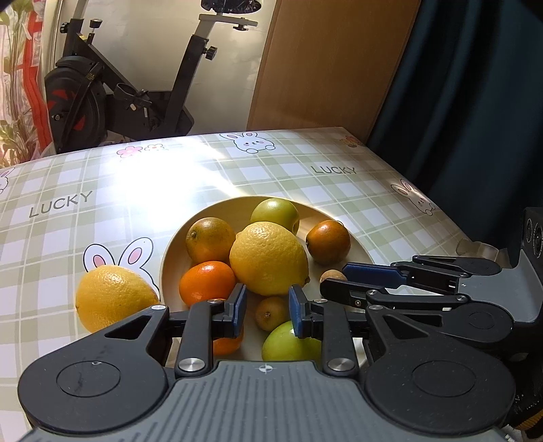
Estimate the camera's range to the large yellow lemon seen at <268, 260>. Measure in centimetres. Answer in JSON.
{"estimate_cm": 17.7}
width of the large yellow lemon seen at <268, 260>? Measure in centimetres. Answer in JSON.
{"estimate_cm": 5.3}
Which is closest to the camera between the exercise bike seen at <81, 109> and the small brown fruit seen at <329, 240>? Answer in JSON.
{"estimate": "small brown fruit"}
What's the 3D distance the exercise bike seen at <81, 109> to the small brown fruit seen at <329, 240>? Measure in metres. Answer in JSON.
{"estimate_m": 1.113}
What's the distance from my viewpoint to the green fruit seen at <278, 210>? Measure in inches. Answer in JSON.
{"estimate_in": 8.9}
